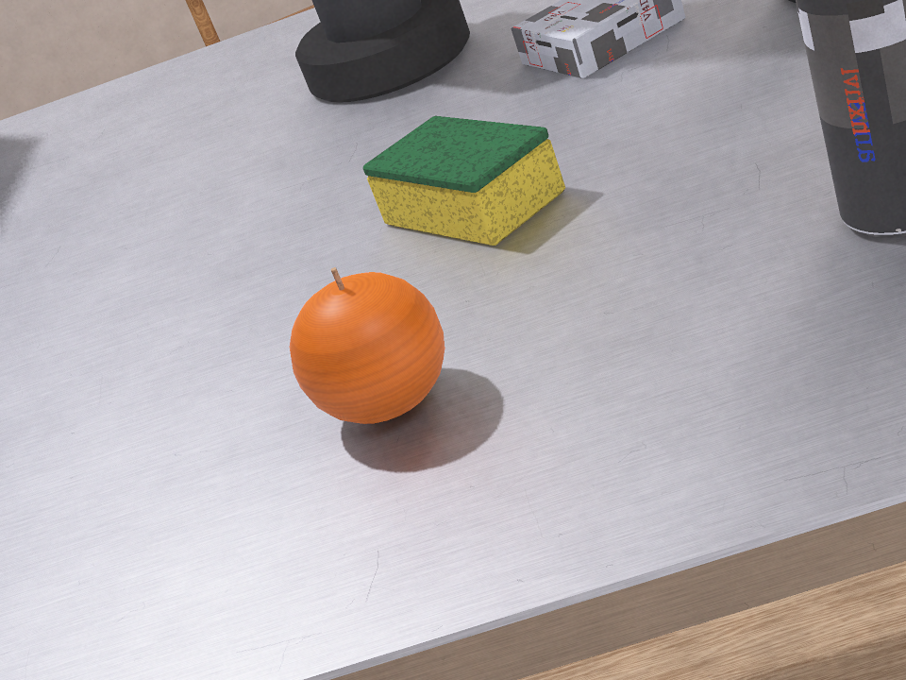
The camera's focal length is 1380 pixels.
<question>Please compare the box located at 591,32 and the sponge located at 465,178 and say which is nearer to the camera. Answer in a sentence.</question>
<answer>In this photo, of the box located at 591,32 and the sponge located at 465,178, the one closer to the camera is the sponge.</answer>
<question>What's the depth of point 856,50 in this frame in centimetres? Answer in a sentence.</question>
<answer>From where the picture was taken, point 856,50 is about 55.1 cm away.</answer>
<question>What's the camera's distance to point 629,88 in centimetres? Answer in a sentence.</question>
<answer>From where the picture was taken, point 629,88 is about 82.7 cm away.</answer>
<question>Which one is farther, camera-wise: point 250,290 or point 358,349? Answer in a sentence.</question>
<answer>Between point 250,290 and point 358,349, the greater distance from the camera belongs to point 250,290.</answer>
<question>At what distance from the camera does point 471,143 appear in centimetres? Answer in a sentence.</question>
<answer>The range from the camera to point 471,143 is 73.6 cm.</answer>
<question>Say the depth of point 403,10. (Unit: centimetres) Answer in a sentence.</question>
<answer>From the lens, point 403,10 is about 95.9 cm away.</answer>
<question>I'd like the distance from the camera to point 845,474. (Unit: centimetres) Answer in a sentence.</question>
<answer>The estimated depth of point 845,474 from the camera is 48.4 cm.</answer>
